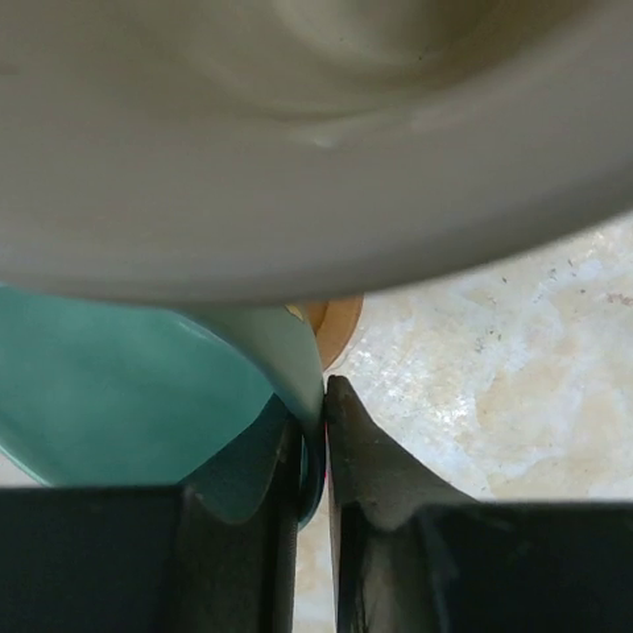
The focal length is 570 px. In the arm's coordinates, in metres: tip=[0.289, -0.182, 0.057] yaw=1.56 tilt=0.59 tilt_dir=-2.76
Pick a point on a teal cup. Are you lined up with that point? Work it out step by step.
Teal cup: at (110, 389)
Where the gripper would land: (345, 338)
Gap right in the image ≈ -0.056 m
Gap up in the image ≈ -0.003 m
Image right, in the arm's axes = (cos(yaw), sin(yaw)) = (cos(1.56), sin(1.56)) = (0.011, 1.000)
Image up, in the arm's axes = (-sin(yaw), cos(yaw)) = (-1.000, 0.011)
Move = gap right × image right + gap up × image up = -0.056 × (0.011, 1.000) + (-0.003) × (-1.000, 0.011) = (0.002, -0.056) m
Target = tip + move = (0.289, -0.182) + (0.002, -0.056) = (0.291, -0.238) m
Distance to move = √(0.002² + (-0.056)²) = 0.056 m
Lined up (within 0.02 m)? 0.056 ≥ 0.02, so no
